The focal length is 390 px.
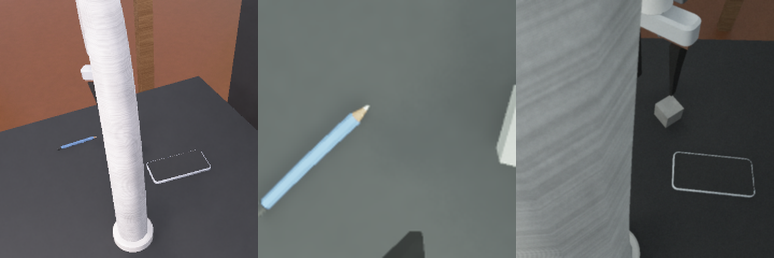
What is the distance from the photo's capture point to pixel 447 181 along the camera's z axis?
0.26 meters

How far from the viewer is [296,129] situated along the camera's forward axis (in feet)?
0.90

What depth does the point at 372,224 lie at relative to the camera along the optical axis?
271 mm

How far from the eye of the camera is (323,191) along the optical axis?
0.28 m

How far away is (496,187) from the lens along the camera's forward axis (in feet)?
0.81

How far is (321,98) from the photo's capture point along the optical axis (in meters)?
0.27

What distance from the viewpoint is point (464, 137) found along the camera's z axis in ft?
0.81
